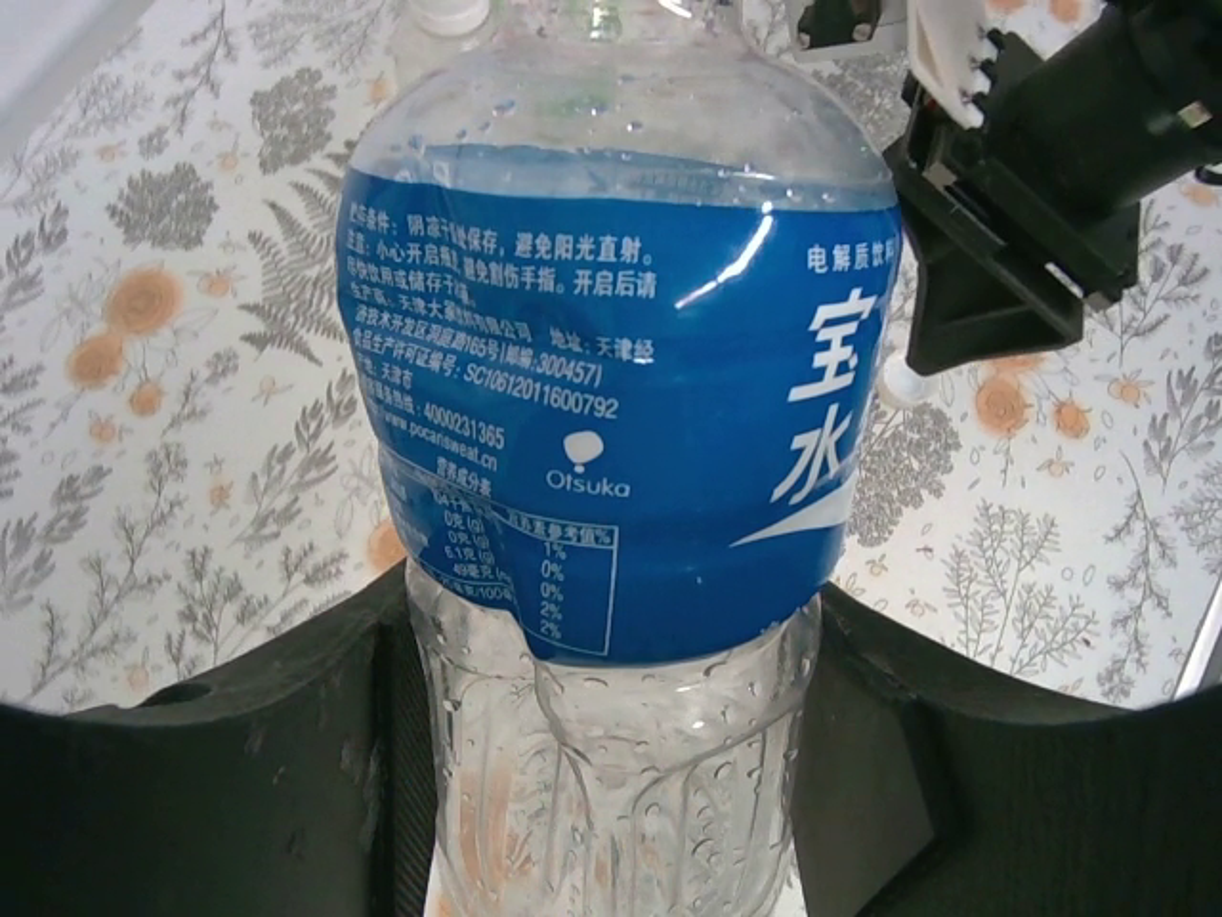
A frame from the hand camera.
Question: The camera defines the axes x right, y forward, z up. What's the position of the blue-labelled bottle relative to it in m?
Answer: (0.001, 0.058, 0.017)

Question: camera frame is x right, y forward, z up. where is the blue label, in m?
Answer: (0.001, 0.062, 0.006)

